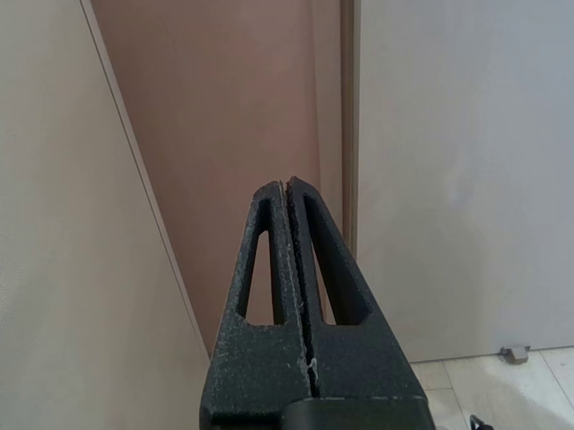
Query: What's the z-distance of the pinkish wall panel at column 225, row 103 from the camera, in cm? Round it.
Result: 59 cm or so.
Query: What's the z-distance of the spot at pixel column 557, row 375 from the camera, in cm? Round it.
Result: 85 cm or so.
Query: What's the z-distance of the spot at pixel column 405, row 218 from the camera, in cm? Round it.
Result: 67 cm or so.
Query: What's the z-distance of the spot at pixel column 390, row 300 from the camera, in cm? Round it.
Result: 78 cm or so.
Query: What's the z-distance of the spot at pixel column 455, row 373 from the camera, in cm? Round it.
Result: 87 cm or so.
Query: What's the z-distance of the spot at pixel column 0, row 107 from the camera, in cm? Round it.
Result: 25 cm or so.
